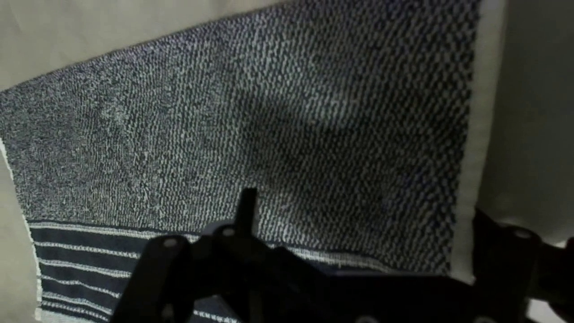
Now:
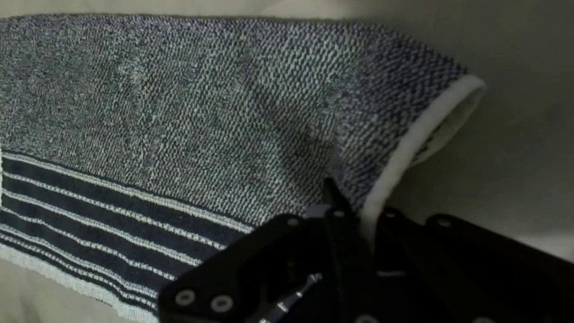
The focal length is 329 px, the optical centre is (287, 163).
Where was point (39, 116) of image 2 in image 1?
[48, 180]
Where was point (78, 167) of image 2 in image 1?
[94, 221]
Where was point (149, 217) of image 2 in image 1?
hidden
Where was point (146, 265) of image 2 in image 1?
hidden
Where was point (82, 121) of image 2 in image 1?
[85, 175]
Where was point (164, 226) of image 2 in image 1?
hidden
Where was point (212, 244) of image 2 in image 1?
hidden
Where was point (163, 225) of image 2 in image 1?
hidden
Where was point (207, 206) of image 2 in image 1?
hidden
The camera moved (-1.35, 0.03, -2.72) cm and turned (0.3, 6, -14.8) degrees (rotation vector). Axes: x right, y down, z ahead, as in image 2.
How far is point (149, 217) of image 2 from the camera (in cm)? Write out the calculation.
In image 1: hidden, so can't triangulate
Depth by eye ≈ 25.6 cm
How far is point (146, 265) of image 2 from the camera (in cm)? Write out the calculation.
In image 1: hidden, so can't triangulate
Depth by eye ≈ 26.3 cm
